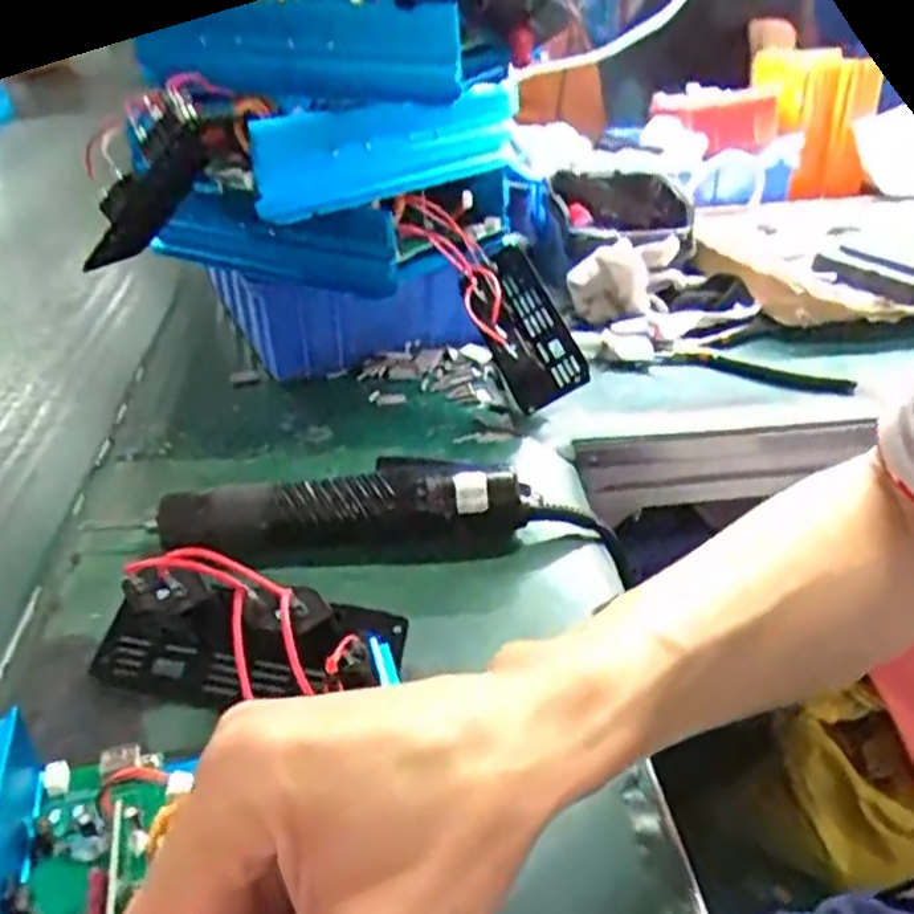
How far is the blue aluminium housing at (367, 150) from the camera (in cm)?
60.7
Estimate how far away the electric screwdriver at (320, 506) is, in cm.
47.0
